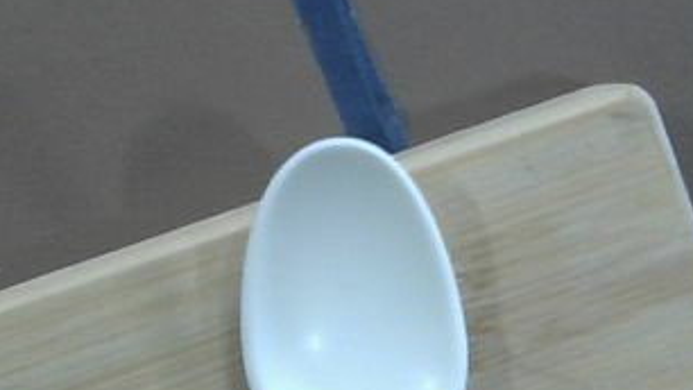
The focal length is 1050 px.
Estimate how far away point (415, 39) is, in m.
0.185
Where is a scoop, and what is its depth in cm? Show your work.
Pixel: (352, 323)
Edge pixels: (245, 371), (465, 371)
Apparent size = 465 - 245 = 220 px
Actual size ≈ 3.3 cm
Distance = focal length × actual size / apparent size = 1050 × 3.3 / 220 = 15.8 cm
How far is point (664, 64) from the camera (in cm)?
18.7
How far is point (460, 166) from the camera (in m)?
0.169
